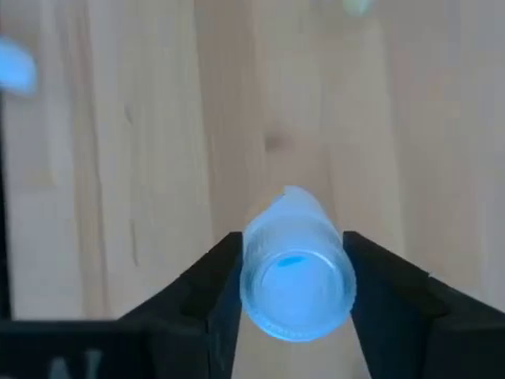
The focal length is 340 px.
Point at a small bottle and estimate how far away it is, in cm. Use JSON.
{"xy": [297, 277], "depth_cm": 8.9}
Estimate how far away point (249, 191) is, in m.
0.266
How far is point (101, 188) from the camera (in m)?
0.287
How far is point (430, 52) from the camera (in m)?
0.248
